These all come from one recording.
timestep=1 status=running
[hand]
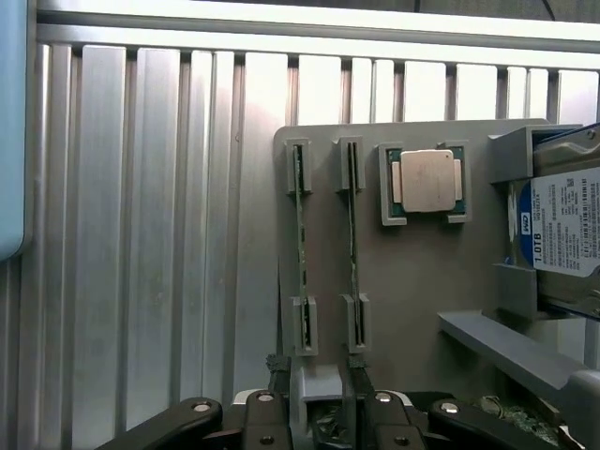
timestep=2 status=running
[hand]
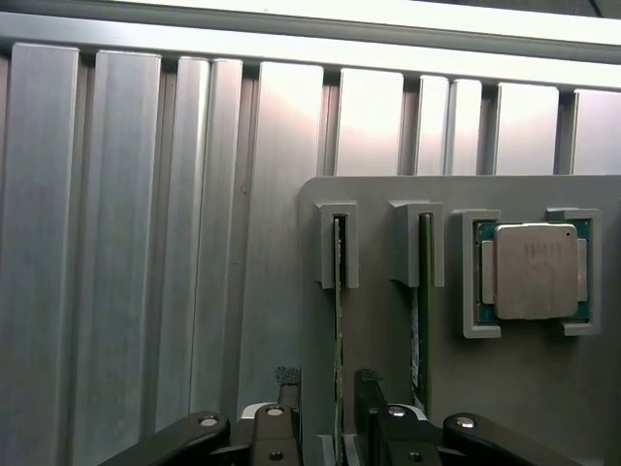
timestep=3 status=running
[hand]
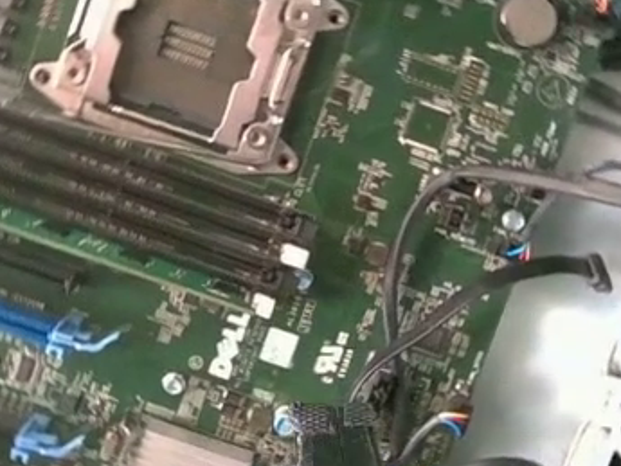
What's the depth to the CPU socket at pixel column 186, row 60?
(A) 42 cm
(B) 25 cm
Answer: (B) 25 cm
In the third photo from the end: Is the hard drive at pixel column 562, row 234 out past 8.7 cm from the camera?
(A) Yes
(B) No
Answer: (A) Yes
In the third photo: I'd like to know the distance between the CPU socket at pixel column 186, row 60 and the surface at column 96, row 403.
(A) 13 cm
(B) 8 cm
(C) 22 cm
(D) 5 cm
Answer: (A) 13 cm
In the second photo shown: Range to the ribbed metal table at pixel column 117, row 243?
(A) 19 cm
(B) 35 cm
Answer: (A) 19 cm
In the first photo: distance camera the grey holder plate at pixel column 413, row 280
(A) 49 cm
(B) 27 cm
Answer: (B) 27 cm
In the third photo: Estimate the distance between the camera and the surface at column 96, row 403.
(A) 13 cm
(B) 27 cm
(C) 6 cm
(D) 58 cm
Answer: (B) 27 cm
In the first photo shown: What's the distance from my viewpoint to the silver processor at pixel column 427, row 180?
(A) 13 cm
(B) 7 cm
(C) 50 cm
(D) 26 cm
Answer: (D) 26 cm
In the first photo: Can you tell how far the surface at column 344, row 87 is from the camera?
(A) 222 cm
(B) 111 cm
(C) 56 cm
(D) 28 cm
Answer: (D) 28 cm
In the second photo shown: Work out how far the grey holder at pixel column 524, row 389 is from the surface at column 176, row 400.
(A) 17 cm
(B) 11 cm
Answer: (A) 17 cm
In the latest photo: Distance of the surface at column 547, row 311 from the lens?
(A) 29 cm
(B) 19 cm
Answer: (A) 29 cm
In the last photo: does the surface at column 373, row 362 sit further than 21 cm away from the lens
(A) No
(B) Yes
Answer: (B) Yes
